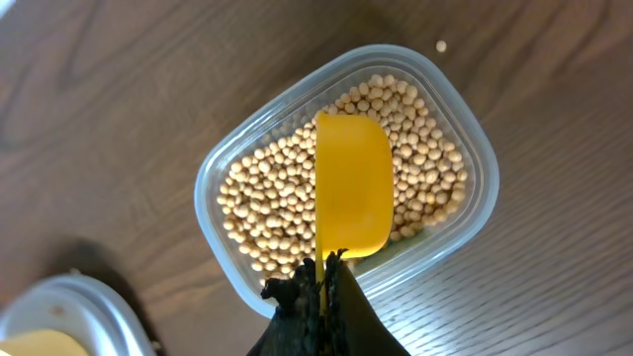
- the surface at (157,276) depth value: 292mm.
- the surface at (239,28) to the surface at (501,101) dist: 207mm.
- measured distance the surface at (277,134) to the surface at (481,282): 174mm.
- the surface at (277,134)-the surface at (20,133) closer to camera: The surface at (277,134).
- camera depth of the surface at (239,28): 263mm.
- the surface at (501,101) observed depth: 217mm.
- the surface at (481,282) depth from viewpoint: 224mm.
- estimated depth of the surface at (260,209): 201mm.
